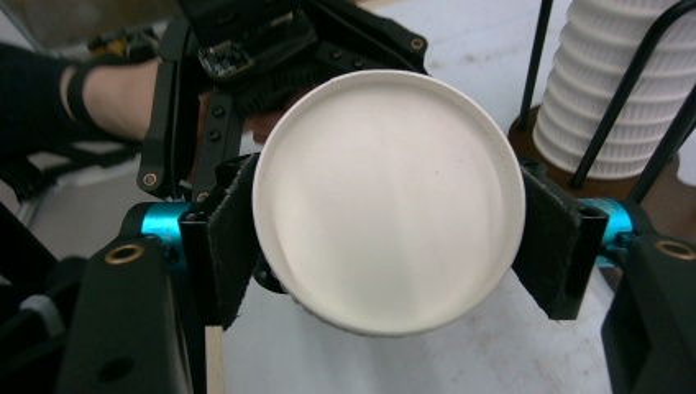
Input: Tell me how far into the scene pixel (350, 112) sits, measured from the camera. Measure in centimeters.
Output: Depth: 8.5 centimeters.
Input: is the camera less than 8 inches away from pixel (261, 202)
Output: Yes.
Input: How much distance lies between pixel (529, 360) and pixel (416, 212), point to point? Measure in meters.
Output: roughly 0.151 meters
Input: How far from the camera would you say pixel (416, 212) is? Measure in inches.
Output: Roughly 3.2 inches.
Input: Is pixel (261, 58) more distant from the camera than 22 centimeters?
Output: No.
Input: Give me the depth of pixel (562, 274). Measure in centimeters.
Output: 7.7 centimeters.
